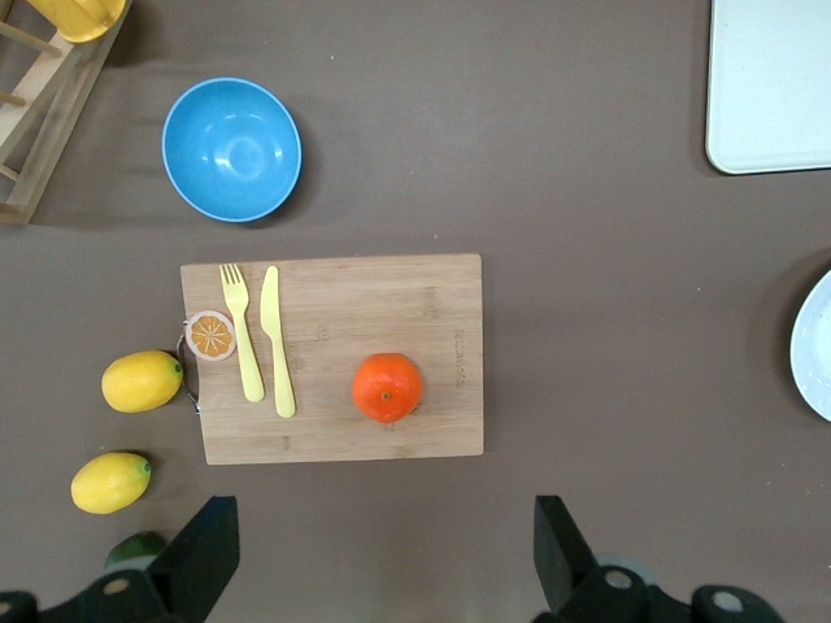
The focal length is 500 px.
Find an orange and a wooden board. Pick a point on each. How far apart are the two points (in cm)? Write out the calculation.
Orange: pixel (387, 388), depth: about 51.8 cm
Wooden board: pixel (351, 308), depth: about 55.9 cm
Gap in the image plane: about 9.4 cm
Depth gap = 55.9 - 51.8 = 4.1 cm
Straight-line distance = sqrt(gap in the image plane^2 + depth gap^2) = sqrt(9.4^2 + 4.1^2) = 10.3 cm
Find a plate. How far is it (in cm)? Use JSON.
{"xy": [812, 327], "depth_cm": 57.1}
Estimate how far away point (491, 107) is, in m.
0.530
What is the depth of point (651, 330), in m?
0.580
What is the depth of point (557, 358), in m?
0.585
